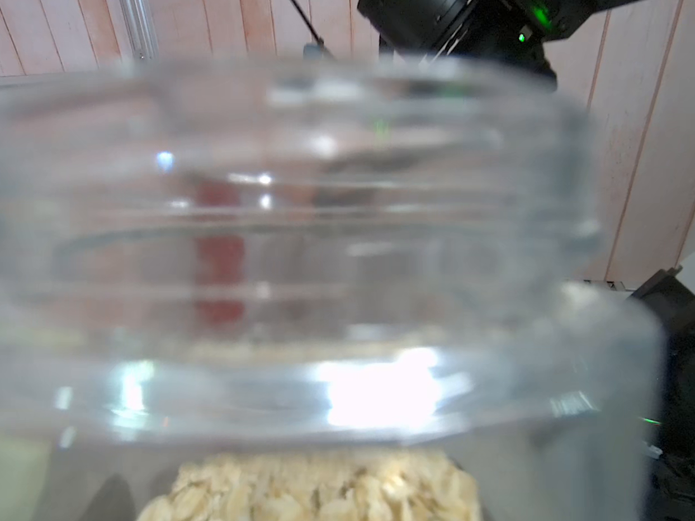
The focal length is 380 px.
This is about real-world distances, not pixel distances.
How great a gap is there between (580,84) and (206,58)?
0.587 metres

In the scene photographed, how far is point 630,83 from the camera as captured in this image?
1.890 ft

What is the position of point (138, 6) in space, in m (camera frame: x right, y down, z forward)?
(-0.371, -0.417, 0.653)

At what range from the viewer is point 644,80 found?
573 mm

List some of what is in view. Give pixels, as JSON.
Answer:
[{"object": "open clear jar", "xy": [276, 241]}]

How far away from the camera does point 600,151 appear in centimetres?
61.0

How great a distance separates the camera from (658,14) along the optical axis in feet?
1.804

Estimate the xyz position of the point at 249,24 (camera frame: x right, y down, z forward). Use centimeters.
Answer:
(-17.0, -36.7, 64.7)

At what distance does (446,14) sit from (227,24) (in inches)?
21.71

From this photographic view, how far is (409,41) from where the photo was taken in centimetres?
23.8

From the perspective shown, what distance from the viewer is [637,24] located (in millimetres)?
556

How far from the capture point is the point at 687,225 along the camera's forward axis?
2.057ft

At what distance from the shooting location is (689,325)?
336 mm

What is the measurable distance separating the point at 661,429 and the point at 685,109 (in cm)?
41.3
